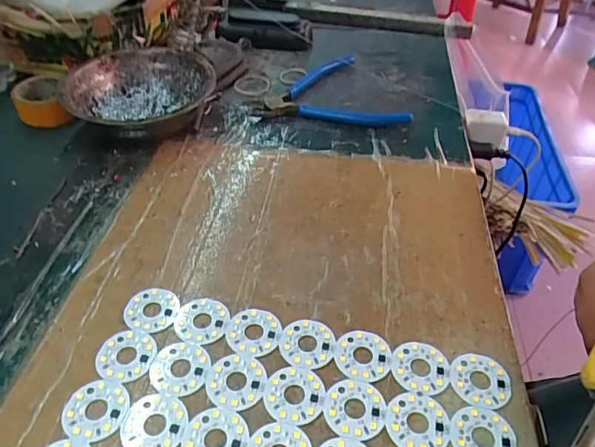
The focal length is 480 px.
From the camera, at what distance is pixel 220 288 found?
291 millimetres

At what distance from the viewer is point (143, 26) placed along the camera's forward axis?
1.579 ft

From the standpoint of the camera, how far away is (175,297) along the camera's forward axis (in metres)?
0.28

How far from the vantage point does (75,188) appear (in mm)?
366

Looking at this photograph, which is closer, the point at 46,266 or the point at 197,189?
the point at 46,266

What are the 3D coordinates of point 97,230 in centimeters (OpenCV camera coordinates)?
(-13.9, 0.5, 33.2)

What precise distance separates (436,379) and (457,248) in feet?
0.34

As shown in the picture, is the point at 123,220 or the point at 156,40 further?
the point at 156,40

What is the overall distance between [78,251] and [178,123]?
148mm

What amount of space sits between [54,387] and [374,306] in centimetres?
17.8

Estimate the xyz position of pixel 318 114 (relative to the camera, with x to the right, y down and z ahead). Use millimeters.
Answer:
(19, -100, 438)

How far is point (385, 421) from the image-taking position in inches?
9.14

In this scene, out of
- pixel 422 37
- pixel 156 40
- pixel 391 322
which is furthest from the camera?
pixel 422 37

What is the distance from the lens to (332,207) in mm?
349

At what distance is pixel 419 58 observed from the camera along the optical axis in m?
0.55

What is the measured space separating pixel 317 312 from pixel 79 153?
9.78 inches

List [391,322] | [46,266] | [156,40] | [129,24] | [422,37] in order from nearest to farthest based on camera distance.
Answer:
[391,322], [46,266], [129,24], [156,40], [422,37]

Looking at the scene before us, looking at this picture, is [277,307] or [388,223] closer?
[277,307]

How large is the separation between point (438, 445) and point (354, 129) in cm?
27.9

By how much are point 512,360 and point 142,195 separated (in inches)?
10.55

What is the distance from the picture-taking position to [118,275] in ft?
0.97

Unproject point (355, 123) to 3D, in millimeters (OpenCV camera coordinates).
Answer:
(52, -90, 432)

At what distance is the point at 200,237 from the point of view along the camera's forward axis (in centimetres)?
32.3
